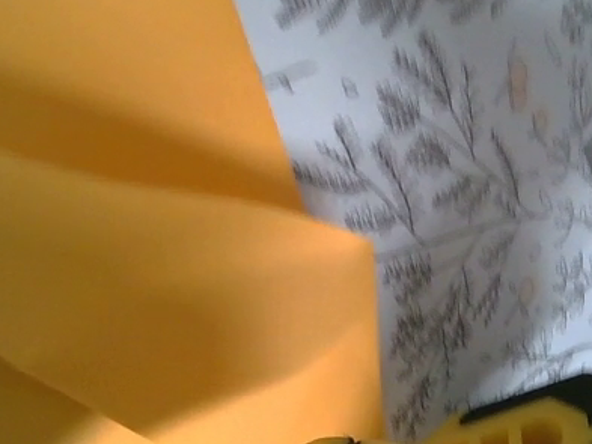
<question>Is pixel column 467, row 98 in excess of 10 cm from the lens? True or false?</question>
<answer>true</answer>
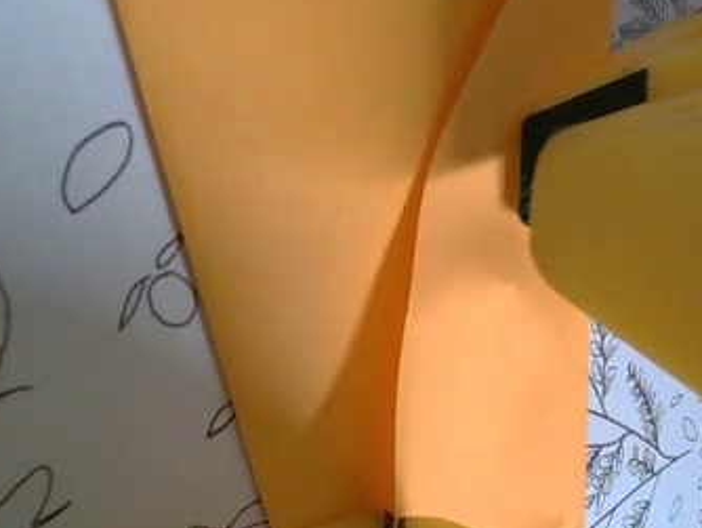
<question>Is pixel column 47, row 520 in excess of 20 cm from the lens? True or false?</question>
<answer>false</answer>
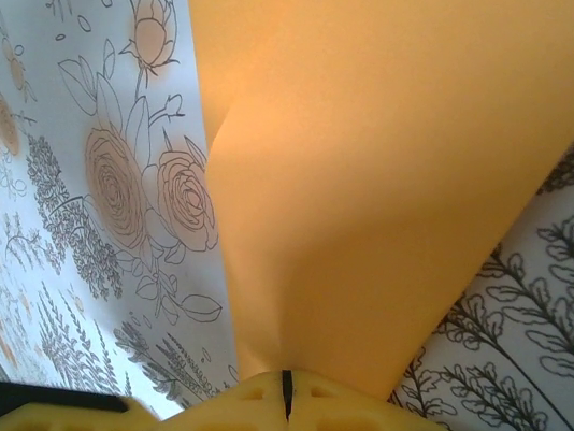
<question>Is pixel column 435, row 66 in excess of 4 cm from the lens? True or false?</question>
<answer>true</answer>
